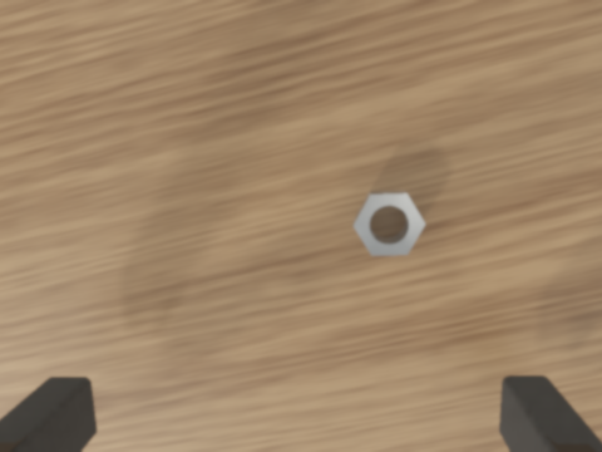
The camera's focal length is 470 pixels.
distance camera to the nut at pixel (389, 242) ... 99 mm.
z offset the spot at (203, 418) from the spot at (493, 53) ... 22 mm.
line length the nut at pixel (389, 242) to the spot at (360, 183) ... 14 mm.
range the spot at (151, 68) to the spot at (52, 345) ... 70 mm.
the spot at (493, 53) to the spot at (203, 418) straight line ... 106 mm.
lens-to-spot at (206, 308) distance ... 112 mm.
